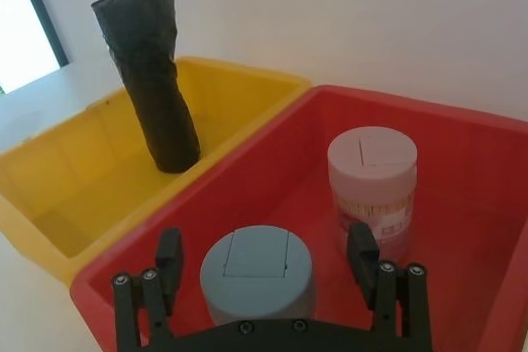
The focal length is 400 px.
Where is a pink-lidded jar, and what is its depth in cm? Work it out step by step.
Location: (374, 178)
Edges: (332, 191), (414, 194)
Size in pixels = √((414 − 332)² + (194 − 191)²) = 82 px
Real size ≈ 4.6 cm
Distance from the camera = focal length × real size / size in pixels = 400 × 4.6 / 82 = 22.4 cm
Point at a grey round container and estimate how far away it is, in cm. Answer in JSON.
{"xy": [255, 270], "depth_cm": 17.2}
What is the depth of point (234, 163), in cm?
26.6
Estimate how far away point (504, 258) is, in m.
0.25
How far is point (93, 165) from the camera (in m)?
0.39
